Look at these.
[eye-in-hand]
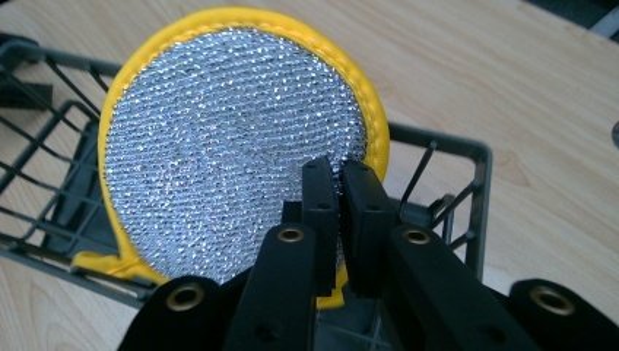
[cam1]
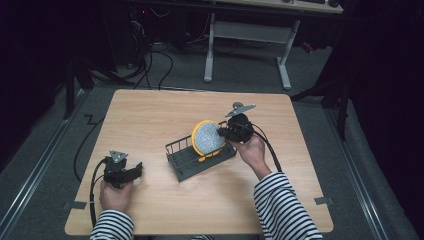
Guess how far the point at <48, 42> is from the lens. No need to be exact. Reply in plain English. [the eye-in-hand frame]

Maybe 13 in.

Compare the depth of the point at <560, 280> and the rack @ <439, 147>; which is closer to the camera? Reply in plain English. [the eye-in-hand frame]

Going with the rack @ <439, 147>.

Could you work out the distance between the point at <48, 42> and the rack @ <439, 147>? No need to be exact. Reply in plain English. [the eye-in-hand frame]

They're about 15 in apart.

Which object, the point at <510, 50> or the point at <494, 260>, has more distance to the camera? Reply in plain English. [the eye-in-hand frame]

The more distant is the point at <510, 50>.

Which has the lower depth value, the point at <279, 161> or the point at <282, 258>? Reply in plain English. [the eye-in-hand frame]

That would be the point at <282, 258>.

